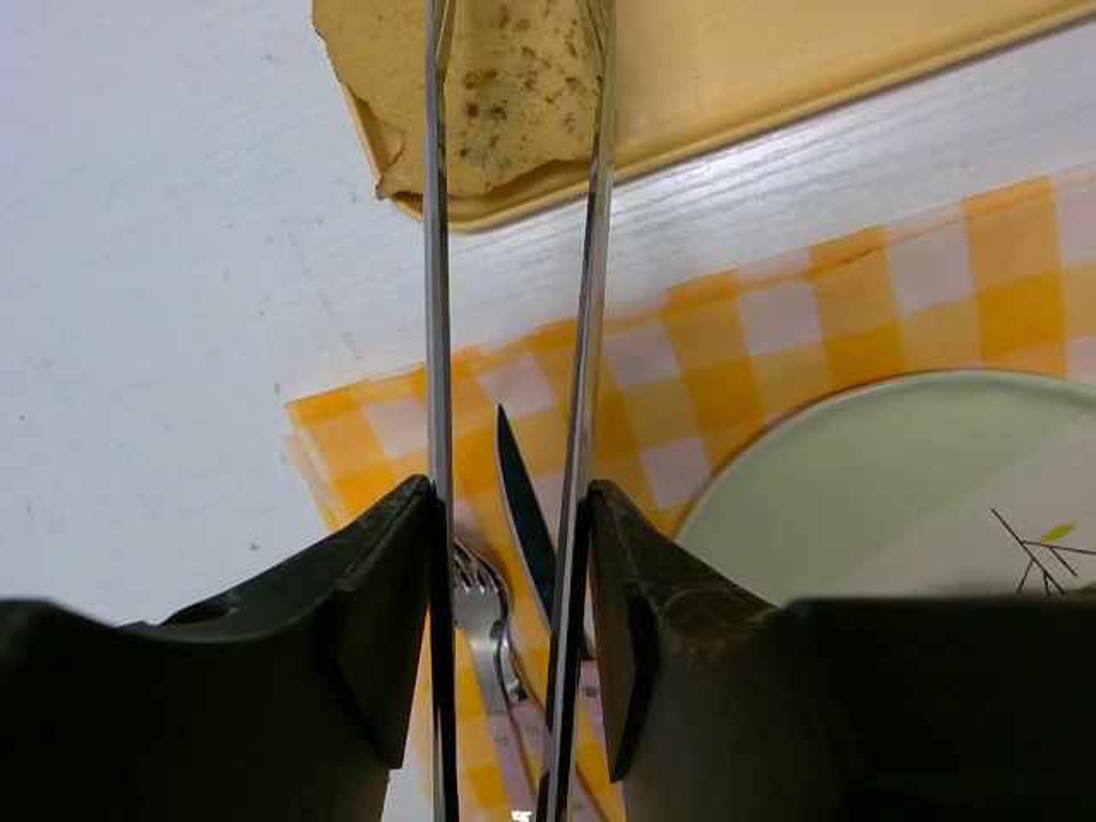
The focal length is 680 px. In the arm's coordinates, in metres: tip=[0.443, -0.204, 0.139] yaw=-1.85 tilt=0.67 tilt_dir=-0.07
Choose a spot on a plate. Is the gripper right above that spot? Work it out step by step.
Plate: pixel (949, 480)
Going straight down, the gripper lands at: (573, 392)
Offset right in the picture ~ 0.137 m
Offset up in the picture ~ -0.027 m
Picture right, in the arm's axes = (cos(yaw), sin(yaw)) = (cos(-1.85), sin(-1.85)) = (-0.276, -0.961)
Picture up, in the arm's axes = (-sin(yaw), cos(yaw)) = (0.961, -0.276)
Move = offset right * picture right + offset up * picture up = 0.137 * (-0.276, -0.961) + (-0.027) * (0.961, -0.276) = (-0.064, -0.124) m
New position = tip + move = (0.443, -0.204) + (-0.064, -0.124) = (0.379, -0.328) m
Distance to move = sqrt((-0.064)**2 + (-0.124)**2) = 0.140 m
Lined up (within 0.02 m)? 0.140 >= 0.02, so no
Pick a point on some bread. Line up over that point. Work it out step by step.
Bread: pixel (523, 59)
Going straight down, the gripper lands at: (573, 392)
Offset right in the picture ~ -0.015 m
Offset up in the picture ~ 0.113 m
Picture right, in the arm's axes = (cos(yaw), sin(yaw)) = (cos(-1.85), sin(-1.85)) = (-0.276, -0.961)
Picture up, in the arm's axes = (-sin(yaw), cos(yaw)) = (0.961, -0.276)
Move = offset right * picture right + offset up * picture up = -0.015 * (-0.276, -0.961) + 0.113 * (0.961, -0.276) = (0.113, -0.017) m
New position = tip + move = (0.443, -0.204) + (0.113, -0.017) = (0.556, -0.221) m
Distance to move = sqrt(0.113**2 + (-0.017)**2) = 0.114 m
Lined up to begin with (within 0.02 m)? 0.114 >= 0.02, so no
